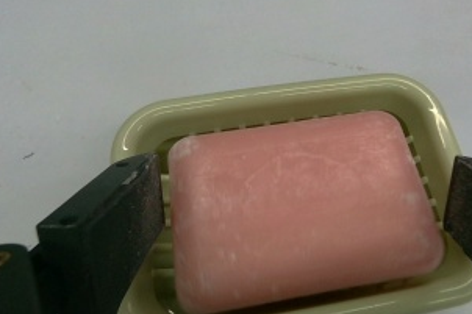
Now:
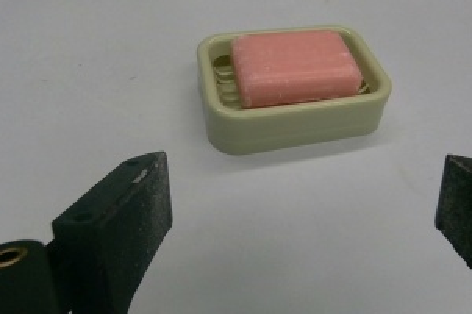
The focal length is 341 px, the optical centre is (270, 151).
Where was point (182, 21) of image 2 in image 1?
[128, 23]
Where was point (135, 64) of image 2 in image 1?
[37, 125]
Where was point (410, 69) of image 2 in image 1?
out of view
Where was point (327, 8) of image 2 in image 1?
out of view
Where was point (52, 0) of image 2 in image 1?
out of view
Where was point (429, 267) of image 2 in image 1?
out of view
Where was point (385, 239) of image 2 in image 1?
out of view
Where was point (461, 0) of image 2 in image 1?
out of view
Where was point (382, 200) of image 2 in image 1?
out of view
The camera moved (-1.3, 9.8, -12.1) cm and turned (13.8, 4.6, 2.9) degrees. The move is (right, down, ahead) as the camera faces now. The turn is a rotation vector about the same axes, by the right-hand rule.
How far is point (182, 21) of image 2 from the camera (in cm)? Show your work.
In image 1: (128, 23)
Lens distortion: small
Without the rotation = (128, 23) rotated by (-13.8, -4.6, -2.9) degrees = (100, 115)
Parallax in y = 115 - 21 = 94 px
Pixels from centre = 115 - 151 = -36 px
Depth = (focal length · move down - pixels from centre · move ahead) / parallax = (341 · 9.8 - (-36) · (-12.1)) / 94 = (3341.8 - 435.6) / 94 = 2906.2 / 94 = 30.9 cm
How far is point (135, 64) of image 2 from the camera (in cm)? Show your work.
In image 1: (37, 125)
Lens distortion: small
Without the rotation = (37, 125) rotated by (-13.8, -4.6, -2.9) degrees = (-9, 222)
Parallax in y = 222 - 64 = 158 px
Pixels from centre = 222 - 151 = 71 px
Depth = (focal length · move down - pixels from centre · move ahead) / parallax = (341 · 9.8 - 71 · (-12.1)) / 158 = (3341.8 - (-859.1)) / 158 = 4200.9 / 158 = 26.6 cm
